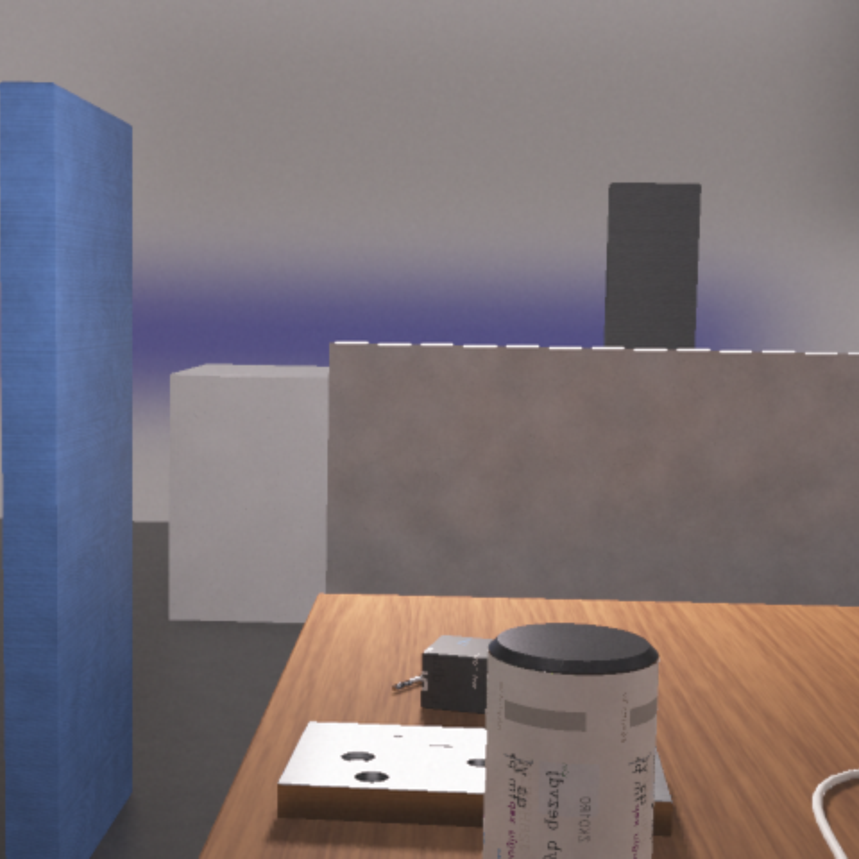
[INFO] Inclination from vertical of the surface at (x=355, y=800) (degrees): 0 degrees
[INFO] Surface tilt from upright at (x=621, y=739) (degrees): 0 degrees
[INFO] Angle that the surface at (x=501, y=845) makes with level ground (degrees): 90 degrees
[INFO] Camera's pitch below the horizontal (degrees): 5 degrees
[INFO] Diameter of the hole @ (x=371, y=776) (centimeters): 1.9 cm
